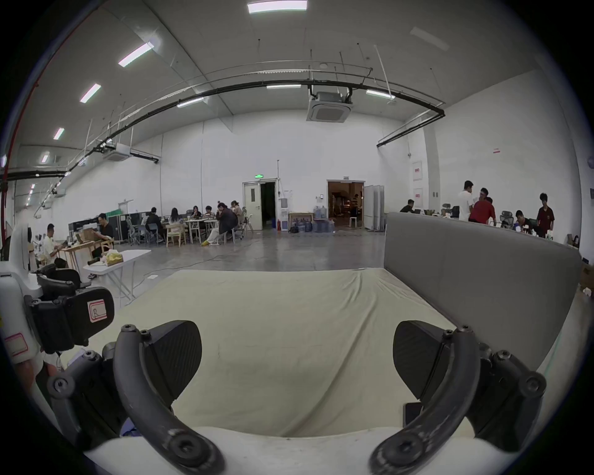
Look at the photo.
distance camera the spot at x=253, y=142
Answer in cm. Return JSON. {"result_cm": 609.2}
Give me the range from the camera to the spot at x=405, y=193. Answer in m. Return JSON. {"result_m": 6.329}
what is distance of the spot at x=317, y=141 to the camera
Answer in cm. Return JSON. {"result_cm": 613.7}
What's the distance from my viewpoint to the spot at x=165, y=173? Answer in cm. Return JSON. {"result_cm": 601.7}
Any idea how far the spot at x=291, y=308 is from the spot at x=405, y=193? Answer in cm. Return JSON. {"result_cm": 741.5}
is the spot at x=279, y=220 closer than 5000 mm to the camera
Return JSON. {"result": false}
